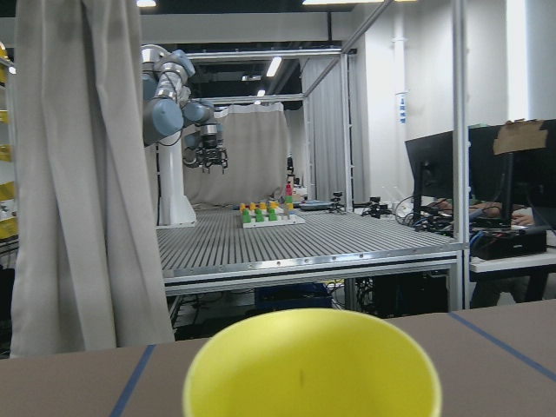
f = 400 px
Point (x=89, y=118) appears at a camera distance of 0.831m.
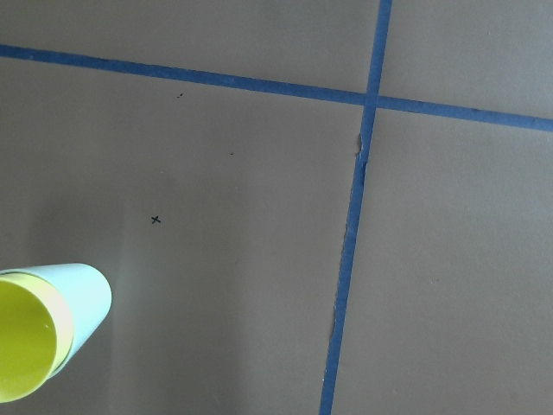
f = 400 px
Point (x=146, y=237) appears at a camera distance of 0.337m.
